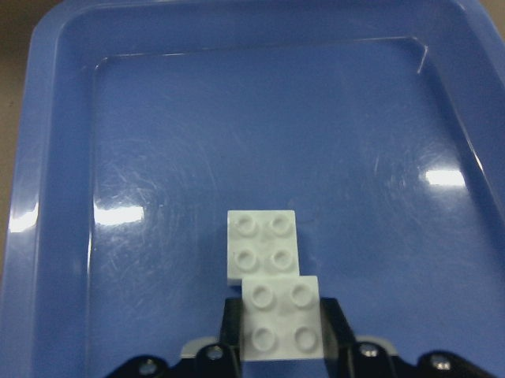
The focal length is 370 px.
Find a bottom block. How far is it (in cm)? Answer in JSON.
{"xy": [261, 245], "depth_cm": 16.5}
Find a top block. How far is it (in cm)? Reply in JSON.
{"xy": [282, 317], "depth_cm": 14.7}
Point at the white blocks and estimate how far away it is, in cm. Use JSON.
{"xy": [272, 283], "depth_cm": 15.2}
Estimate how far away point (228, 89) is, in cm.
22.4
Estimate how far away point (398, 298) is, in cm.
17.8
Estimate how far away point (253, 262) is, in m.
0.160
